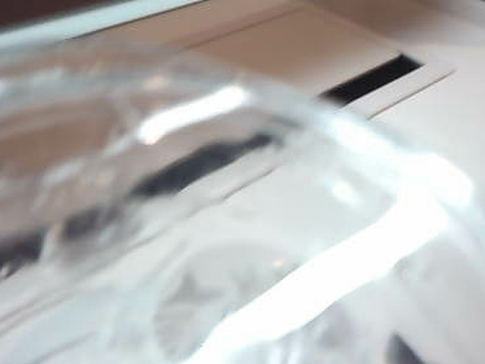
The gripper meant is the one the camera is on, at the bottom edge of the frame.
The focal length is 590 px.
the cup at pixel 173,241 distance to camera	8.5 inches
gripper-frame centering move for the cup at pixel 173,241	left: 0.2 inches; down: 2.5 inches
